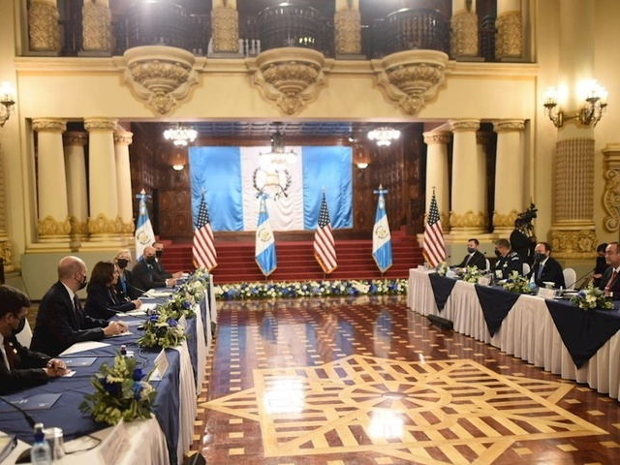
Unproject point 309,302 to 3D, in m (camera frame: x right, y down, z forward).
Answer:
(-0.01, 1.50, 10.61)

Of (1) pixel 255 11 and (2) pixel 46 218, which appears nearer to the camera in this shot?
(2) pixel 46 218

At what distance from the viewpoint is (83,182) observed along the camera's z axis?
1098 cm

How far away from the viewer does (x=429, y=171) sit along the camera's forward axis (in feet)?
43.0

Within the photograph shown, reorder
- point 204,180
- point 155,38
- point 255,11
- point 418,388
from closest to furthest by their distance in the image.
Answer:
point 418,388
point 155,38
point 255,11
point 204,180

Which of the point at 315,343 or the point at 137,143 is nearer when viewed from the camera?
the point at 315,343

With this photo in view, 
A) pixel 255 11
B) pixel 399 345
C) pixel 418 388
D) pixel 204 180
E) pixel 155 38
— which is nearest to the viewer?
pixel 418 388

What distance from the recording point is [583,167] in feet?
34.5

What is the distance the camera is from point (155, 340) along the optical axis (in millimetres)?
3468

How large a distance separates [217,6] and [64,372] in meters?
9.32

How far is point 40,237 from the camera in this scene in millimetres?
9978

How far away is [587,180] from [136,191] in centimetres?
1177

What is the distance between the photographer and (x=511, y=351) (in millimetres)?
6318

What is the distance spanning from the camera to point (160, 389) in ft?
8.63

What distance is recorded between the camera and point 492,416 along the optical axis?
4340 millimetres

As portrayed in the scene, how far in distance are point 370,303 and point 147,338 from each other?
7355mm

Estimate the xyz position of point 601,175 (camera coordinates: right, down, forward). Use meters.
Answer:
(6.44, -1.25, 11.16)

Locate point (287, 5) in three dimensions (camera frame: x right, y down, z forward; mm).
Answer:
(-467, -4648, 10188)

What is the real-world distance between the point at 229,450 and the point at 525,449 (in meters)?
2.18

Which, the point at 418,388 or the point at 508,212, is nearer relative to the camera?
the point at 418,388

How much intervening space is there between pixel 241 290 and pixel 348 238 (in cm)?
699

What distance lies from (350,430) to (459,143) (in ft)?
28.3

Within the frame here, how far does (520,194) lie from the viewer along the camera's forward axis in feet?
37.1
